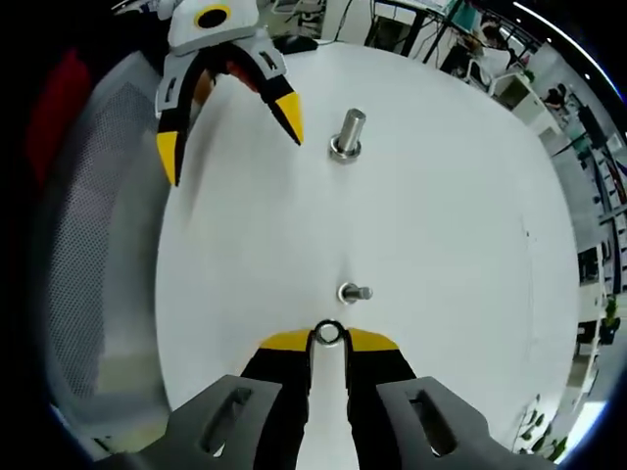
hey which is further back, the point at (336, 179) or the washer seen at (330, 334)
Answer in a sentence. As for the point at (336, 179) and the washer seen at (330, 334), the farther away is the point at (336, 179).
Depth of the point at (266, 109) from the viewer, in cm? A rough figure will do. Answer in a sentence. The distance from the camera to the point at (266, 109) comes out to 24cm.
The point at (418, 125) is how far from the camera, in cm? A rough figure will do. Answer in a sentence. Measured from the camera, the point at (418, 125) is 27cm away.
Give me the direct distance from the point at (388, 199) to the washer seen at (330, 334). In cm, please. A rough figure will do. Answer in a sentence. The distance from the point at (388, 199) to the washer seen at (330, 334) is 16cm.
What's the depth of the point at (388, 199) in this frame, in cm? A rough figure will do. Answer in a sentence. The depth of the point at (388, 199) is 23cm.
For this image, determine the depth of the point at (177, 285). In cm, please. A rough figure will do. Answer in a sentence. Judging by eye, the point at (177, 285) is 18cm from the camera.
Is the camera closer to the point at (495, 210) than to the point at (383, 244)? Write 1 for yes and 0 for no. 0
